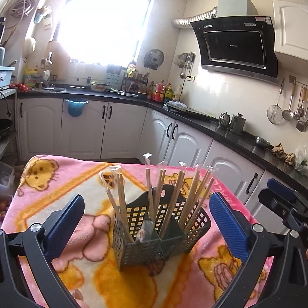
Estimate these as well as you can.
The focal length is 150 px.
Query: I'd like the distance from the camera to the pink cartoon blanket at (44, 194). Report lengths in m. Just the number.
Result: 0.343
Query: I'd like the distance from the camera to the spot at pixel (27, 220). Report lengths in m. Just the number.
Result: 0.250
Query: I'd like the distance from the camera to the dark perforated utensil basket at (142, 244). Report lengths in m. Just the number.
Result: 0.212
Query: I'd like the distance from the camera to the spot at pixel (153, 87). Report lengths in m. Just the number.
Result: 1.888
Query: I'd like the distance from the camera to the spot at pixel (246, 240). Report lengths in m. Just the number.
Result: 0.061
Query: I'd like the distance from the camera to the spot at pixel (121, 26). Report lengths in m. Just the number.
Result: 1.473
